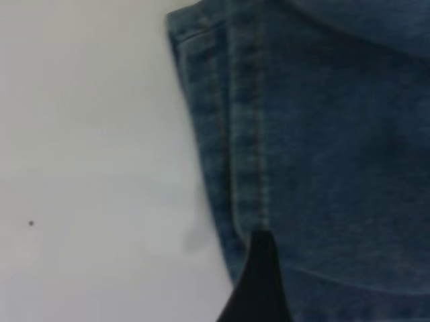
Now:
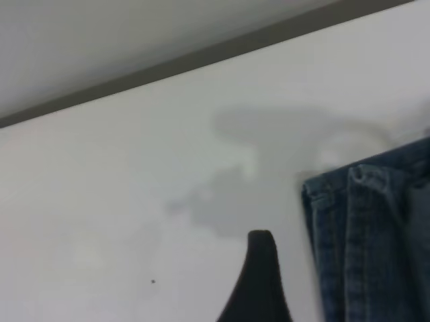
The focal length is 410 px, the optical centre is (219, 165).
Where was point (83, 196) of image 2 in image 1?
out of view
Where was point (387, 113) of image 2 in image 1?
out of view
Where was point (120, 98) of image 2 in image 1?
out of view
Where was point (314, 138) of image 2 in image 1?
out of view
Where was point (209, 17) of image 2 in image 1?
out of view
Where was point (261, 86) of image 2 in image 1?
out of view
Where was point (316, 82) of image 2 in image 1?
out of view
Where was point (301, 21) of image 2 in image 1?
out of view
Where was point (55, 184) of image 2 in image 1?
out of view
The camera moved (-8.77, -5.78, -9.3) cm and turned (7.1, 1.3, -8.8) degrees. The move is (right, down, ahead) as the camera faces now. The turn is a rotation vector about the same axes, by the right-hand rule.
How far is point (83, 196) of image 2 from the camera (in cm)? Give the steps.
In image 1: out of view, so can't triangulate
Depth ≈ 40.6 cm
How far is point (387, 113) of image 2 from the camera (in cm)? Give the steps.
In image 1: out of view, so can't triangulate
Depth ≈ 35.3 cm
